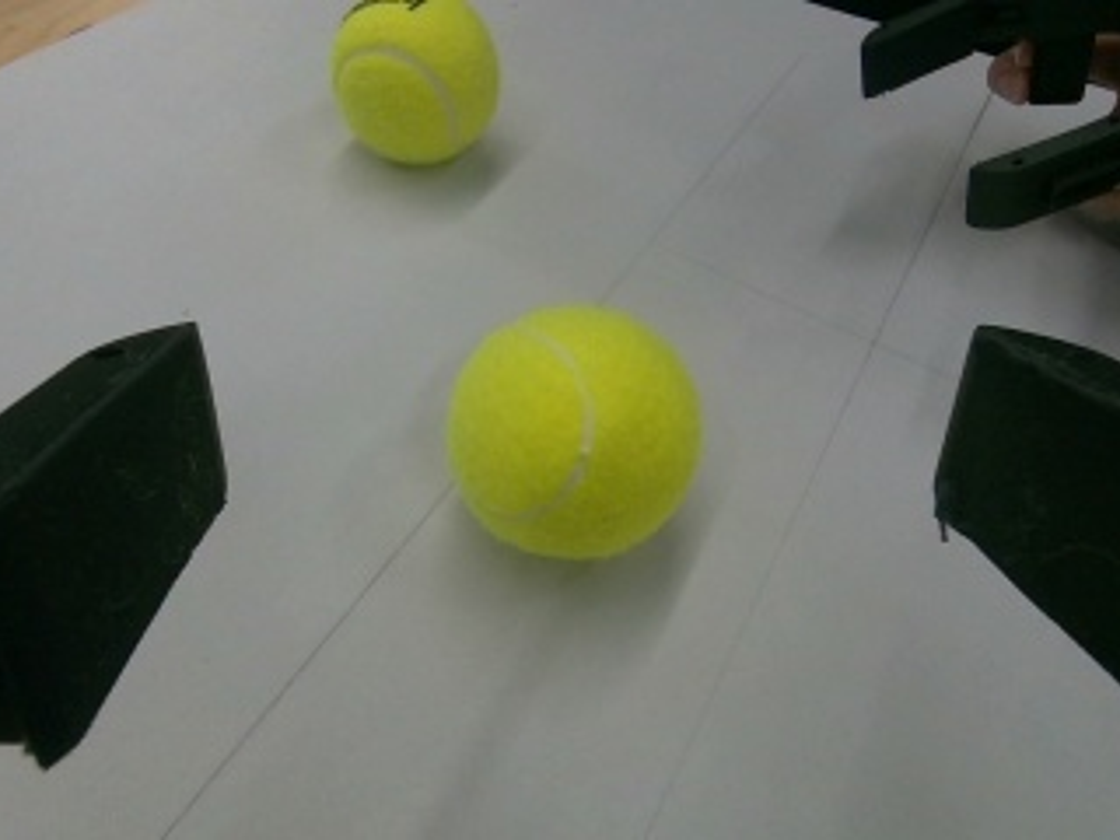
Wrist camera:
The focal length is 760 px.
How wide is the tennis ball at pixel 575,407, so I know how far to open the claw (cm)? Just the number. 6.1
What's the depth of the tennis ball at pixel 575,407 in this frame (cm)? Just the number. 17.2
